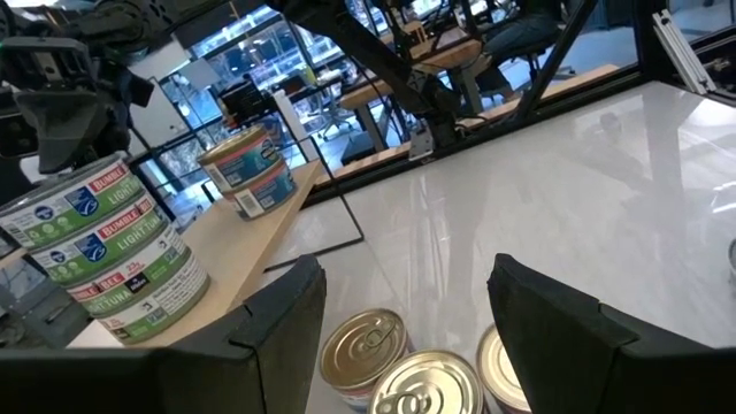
Question: Of two statements, 'the blue-labelled tin @ x=236, y=161 is left of the centre' and 'the blue-labelled tin @ x=236, y=161 is right of the centre', which is false, the second or the first?
a: the second b: the first
Answer: a

Question: Which edge of the photo, right or left, is the blue-labelled tin @ x=236, y=161 nearer to?
a: left b: right
Answer: a

Question: Were the gold-lidded tin @ x=497, y=373 exchanged with an item placed at the very middle of the picture, in which direction, right or left, would the item be carried?
a: right b: left
Answer: a

